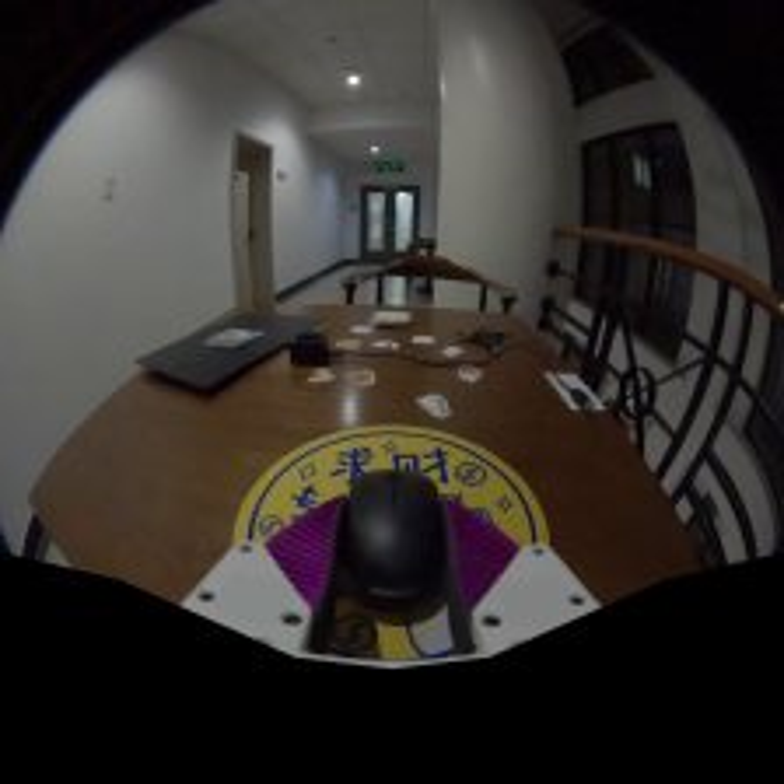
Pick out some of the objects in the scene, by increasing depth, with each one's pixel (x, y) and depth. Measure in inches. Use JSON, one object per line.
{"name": "round yellow mouse pad", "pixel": [320, 470], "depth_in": 9.1}
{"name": "sticker", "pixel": [435, 404], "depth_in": 12.7}
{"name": "sticker", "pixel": [320, 376], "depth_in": 14.6}
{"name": "sticker", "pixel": [365, 376], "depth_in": 14.7}
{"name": "black laptop", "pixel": [204, 362], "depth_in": 14.9}
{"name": "small black box", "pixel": [309, 348], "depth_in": 15.5}
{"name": "sticker", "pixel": [229, 337], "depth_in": 18.2}
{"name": "wooden chair", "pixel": [439, 267], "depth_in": 49.3}

